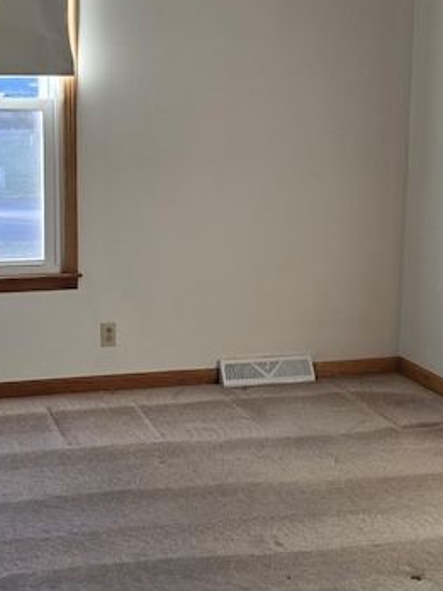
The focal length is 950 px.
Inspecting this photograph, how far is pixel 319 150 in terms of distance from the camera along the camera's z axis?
4.61 metres

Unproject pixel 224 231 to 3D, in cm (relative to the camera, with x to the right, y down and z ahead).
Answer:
(1, -31, 454)

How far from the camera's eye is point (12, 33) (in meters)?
4.00

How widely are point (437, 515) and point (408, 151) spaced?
2.09m

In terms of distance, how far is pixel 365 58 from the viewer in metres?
4.60

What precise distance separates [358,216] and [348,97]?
0.58 meters

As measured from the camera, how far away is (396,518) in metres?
3.22

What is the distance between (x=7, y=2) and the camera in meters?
3.98

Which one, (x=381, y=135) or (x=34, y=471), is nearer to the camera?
(x=34, y=471)

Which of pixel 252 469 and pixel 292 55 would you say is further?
pixel 292 55

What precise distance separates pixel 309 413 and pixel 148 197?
1.22 metres

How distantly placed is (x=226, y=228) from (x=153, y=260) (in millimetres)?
387

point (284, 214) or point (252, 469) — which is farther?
point (284, 214)

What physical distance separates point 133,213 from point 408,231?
1405mm

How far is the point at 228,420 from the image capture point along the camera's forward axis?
13.6ft

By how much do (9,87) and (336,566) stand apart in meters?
2.49

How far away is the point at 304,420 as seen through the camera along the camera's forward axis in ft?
13.7

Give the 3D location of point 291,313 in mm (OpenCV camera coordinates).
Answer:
(337, 83, 4722)

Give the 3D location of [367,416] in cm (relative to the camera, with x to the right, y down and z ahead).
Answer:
(63, 52, 422)

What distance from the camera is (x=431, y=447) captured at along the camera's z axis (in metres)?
3.88

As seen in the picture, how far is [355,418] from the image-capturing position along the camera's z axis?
4202 millimetres
